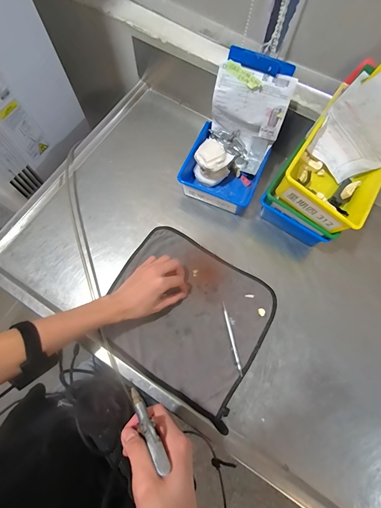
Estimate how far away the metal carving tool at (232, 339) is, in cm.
51.1
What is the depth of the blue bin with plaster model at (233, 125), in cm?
55.2
